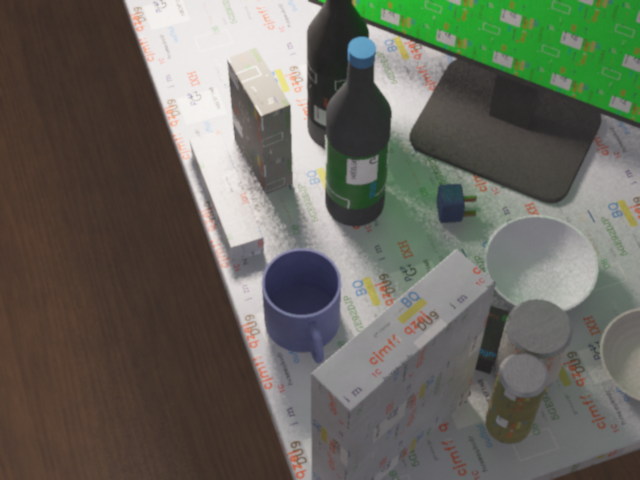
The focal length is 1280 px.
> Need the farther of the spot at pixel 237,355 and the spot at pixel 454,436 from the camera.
The spot at pixel 237,355.
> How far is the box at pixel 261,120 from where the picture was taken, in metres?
1.50 m.
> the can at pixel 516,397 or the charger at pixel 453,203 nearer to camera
The can.
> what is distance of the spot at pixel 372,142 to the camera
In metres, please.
1.46 m.
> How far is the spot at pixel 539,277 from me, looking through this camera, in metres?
1.57 m.
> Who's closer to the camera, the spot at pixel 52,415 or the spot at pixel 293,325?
The spot at pixel 293,325.
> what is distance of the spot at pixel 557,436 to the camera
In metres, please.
1.47 m.
